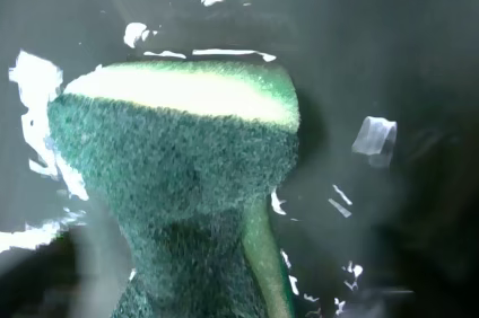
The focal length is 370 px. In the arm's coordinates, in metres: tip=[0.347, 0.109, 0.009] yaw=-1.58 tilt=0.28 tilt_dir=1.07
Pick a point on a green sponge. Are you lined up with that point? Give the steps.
Green sponge: pixel (174, 130)
Where the gripper would land: (238, 209)
Offset right in the picture ≈ -0.009 m
Offset up in the picture ≈ 0.034 m
Picture right, in the arm's axes = (cos(yaw), sin(yaw)) = (cos(-1.58), sin(-1.58)) = (-0.009, -1.000)
Picture up, in the arm's axes = (-sin(yaw), cos(yaw)) = (1.000, -0.009)
Move = offset right × picture right + offset up × picture up = -0.009 × (-0.009, -1.000) + 0.034 × (1.000, -0.009) = (0.034, 0.009) m
Target = tip + move = (0.347, 0.109) + (0.034, 0.009) = (0.381, 0.118) m
Distance to move = √(0.034² + 0.009²) = 0.035 m
Lined up (within 0.02 m)? 0.035 ≥ 0.02, so no
